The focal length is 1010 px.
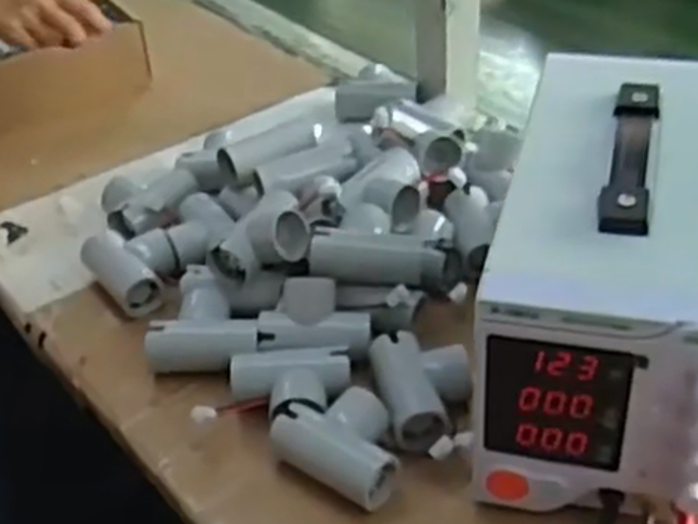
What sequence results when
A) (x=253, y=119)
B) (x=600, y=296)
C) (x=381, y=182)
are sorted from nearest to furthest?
(x=600, y=296)
(x=381, y=182)
(x=253, y=119)

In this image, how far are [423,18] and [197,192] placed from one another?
0.250m

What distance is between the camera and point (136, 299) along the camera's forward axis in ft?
2.369

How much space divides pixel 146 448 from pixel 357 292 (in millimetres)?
169

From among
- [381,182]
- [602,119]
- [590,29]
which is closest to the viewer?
[602,119]

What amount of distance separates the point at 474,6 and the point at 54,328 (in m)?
0.440

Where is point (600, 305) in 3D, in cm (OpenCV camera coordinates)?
(11.8, 2.1, 47.2)

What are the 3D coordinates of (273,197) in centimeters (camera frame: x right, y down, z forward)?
(-5.4, -4.6, 72.1)

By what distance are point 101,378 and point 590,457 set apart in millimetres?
333

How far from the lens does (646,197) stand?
0.521 metres

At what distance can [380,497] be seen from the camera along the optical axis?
22.43 inches

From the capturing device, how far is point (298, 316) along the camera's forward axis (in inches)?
26.01

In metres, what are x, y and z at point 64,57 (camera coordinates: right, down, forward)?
(-0.278, -0.200, 0.988)

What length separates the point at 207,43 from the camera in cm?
107.9

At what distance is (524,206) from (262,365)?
19.7 cm

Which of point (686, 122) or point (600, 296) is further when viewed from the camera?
point (686, 122)

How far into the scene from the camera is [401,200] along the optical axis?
0.727 m

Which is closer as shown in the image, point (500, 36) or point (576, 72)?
point (576, 72)

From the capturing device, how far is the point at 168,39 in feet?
3.566

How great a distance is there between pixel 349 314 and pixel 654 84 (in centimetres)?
23.8

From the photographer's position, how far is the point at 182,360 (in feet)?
2.134

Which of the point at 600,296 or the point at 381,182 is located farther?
the point at 381,182

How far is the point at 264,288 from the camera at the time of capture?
2.278 feet
